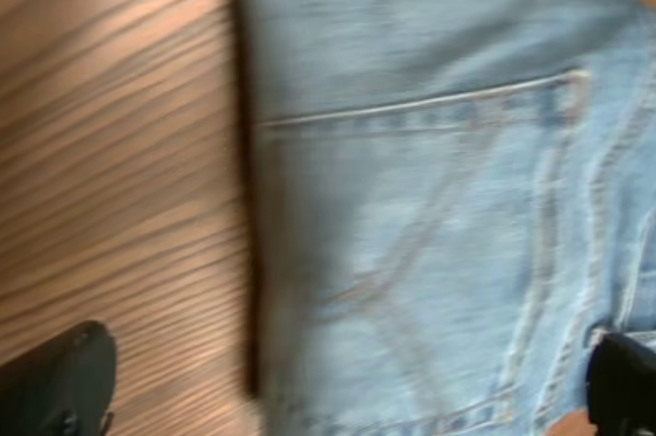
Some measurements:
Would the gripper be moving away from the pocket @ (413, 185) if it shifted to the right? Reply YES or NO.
NO
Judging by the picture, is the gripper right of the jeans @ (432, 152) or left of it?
left
